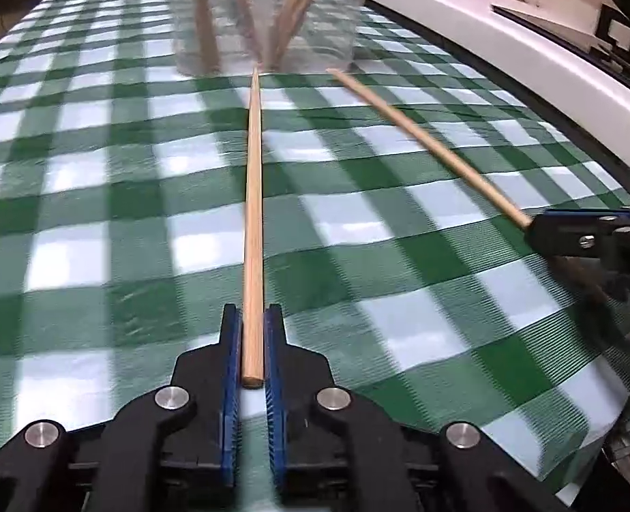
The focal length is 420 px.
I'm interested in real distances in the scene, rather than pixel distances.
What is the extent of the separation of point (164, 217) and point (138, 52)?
0.724 ft

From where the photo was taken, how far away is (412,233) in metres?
0.182

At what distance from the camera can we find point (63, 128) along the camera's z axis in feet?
0.667

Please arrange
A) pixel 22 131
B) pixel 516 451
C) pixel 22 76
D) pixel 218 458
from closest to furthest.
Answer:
1. pixel 218 458
2. pixel 516 451
3. pixel 22 131
4. pixel 22 76

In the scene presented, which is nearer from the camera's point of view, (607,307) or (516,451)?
(516,451)

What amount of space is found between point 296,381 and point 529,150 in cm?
25.5

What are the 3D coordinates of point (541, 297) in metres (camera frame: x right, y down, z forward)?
(0.100, 0.020, 0.166)

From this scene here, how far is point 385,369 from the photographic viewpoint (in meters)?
0.130

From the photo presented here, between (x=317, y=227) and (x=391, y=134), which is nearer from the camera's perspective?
(x=317, y=227)

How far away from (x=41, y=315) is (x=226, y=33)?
0.231 metres

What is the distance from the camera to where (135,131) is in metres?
0.209

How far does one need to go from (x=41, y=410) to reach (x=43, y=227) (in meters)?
0.084

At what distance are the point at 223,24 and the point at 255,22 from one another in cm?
2.4

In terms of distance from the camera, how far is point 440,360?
0.135 meters

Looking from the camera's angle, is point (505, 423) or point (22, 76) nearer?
point (505, 423)

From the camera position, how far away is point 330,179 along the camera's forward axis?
0.659 ft

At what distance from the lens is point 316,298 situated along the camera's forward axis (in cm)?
14.7

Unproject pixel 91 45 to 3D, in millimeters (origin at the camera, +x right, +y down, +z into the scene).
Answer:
(-201, -192, 309)

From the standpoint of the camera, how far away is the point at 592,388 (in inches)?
5.23

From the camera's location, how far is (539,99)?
31.6 centimetres

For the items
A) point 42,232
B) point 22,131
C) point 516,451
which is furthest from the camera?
point 22,131

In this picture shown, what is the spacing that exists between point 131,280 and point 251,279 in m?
0.044

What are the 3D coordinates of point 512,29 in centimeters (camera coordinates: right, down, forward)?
(20.9, -21.8, 34.6)
